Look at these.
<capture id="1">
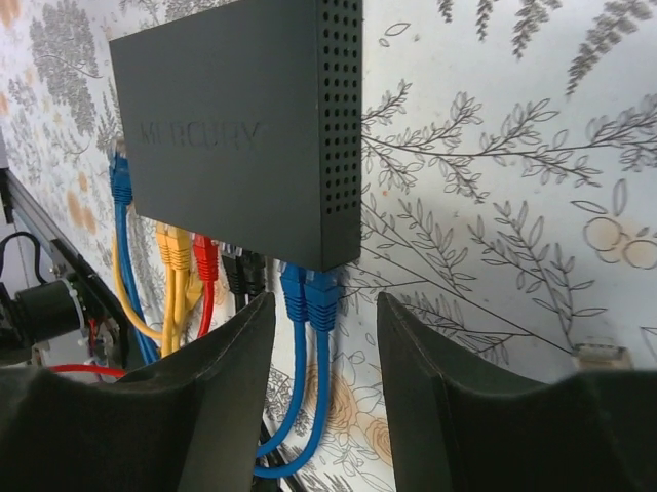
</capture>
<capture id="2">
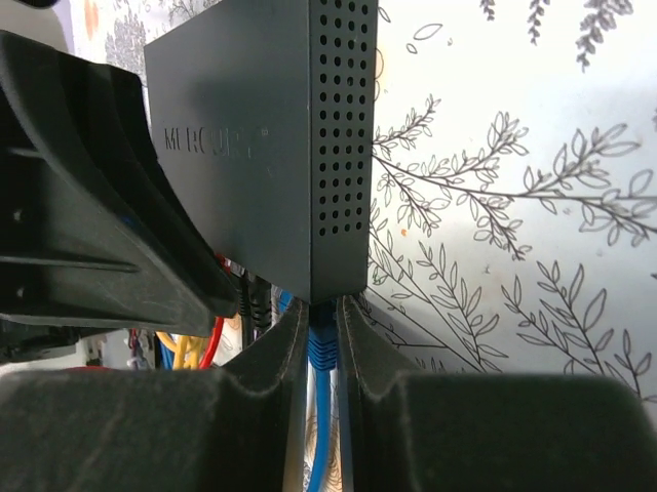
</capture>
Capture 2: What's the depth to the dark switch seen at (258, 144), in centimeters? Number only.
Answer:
14.5
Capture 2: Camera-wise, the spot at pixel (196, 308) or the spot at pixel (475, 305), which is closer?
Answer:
spot at pixel (475, 305)
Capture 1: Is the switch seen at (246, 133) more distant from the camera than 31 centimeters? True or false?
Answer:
False
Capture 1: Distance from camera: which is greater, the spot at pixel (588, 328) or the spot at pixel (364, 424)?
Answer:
spot at pixel (364, 424)
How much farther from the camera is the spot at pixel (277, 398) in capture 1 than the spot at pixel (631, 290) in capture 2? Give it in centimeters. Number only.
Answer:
16.6
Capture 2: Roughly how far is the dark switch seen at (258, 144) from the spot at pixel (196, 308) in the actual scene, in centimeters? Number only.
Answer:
6.4
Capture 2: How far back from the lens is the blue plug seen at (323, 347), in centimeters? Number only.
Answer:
15.3
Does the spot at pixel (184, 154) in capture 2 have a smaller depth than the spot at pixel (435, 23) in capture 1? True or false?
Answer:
False
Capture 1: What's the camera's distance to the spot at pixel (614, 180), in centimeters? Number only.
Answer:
10.6
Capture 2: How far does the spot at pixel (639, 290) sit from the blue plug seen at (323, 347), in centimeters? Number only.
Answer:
10.2
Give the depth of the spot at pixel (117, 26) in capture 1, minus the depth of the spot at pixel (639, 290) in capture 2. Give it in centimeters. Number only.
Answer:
18.2
